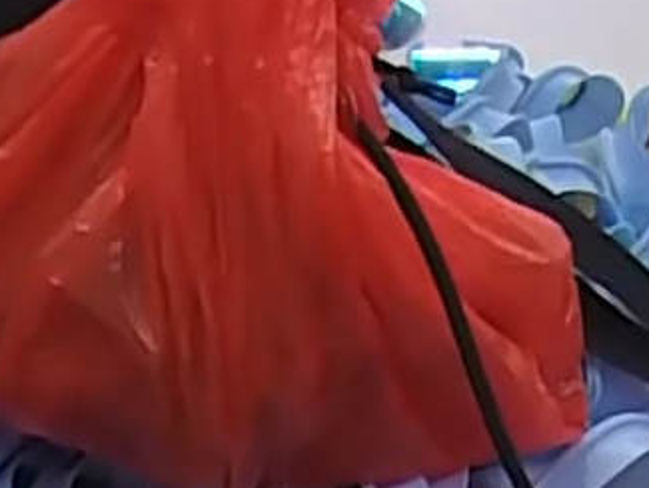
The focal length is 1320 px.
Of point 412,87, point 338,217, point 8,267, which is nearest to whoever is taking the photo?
point 338,217

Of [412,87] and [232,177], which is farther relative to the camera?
[412,87]

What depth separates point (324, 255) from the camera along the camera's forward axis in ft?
1.338

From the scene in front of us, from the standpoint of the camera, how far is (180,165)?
41.4 cm

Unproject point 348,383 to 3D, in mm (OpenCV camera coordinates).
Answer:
(8, 45, 430)

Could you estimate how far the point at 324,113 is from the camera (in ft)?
1.296

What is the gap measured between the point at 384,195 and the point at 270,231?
0.036 meters

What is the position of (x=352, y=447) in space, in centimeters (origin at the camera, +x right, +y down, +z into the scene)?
(0.9, 6.8, 44.9)

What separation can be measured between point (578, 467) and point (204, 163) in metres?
0.181

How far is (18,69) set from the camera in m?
0.452

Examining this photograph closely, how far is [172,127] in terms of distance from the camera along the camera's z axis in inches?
16.36

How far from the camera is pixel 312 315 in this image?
414 millimetres

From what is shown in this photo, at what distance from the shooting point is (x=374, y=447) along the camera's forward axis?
45.3cm

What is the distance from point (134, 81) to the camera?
16.85 inches

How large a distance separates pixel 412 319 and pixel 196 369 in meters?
0.068

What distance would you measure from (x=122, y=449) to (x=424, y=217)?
0.400 feet

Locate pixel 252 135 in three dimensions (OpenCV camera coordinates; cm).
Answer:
(-2.0, -3.2, 40.4)

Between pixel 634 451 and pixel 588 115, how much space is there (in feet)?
1.066

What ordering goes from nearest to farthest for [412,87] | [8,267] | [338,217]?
1. [338,217]
2. [8,267]
3. [412,87]

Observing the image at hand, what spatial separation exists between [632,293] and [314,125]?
0.201 meters

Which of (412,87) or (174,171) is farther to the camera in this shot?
(412,87)

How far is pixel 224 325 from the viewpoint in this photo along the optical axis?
1.364 feet
